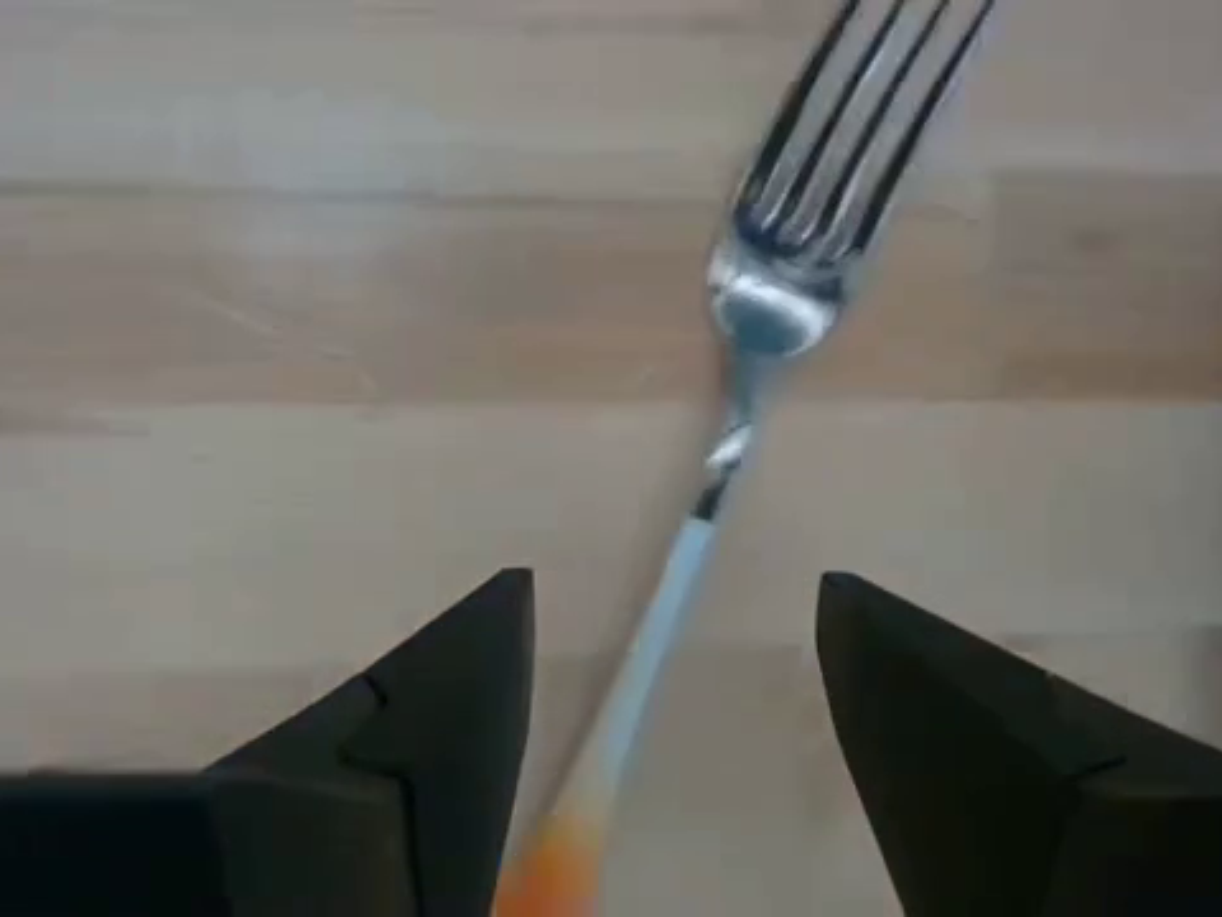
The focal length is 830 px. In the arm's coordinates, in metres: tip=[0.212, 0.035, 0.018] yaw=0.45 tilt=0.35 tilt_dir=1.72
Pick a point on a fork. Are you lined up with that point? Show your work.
Fork: at (810, 207)
Where the gripper would land: (640, 559)
Gap right in the image ≈ 0.030 m
Gap up in the image ≈ 0.062 m
Image right, in the arm's axes = (cos(yaw), sin(yaw)) = (cos(0.45), sin(0.45)) = (0.900, 0.435)
Image up, in the arm's axes = (-sin(yaw), cos(yaw)) = (-0.435, 0.900)
Move = gap right × image right + gap up × image up = 0.030 × (0.900, 0.435) + 0.062 × (-0.435, 0.900) = (0.000, 0.069) m
New position = tip + move = (0.212, 0.035) + (0.000, 0.069) = (0.212, 0.104) m
Distance to move = √(0.000² + 0.069²) = 0.069 m
Lined up (within 0.02 m)? 0.069 ≥ 0.02, so no
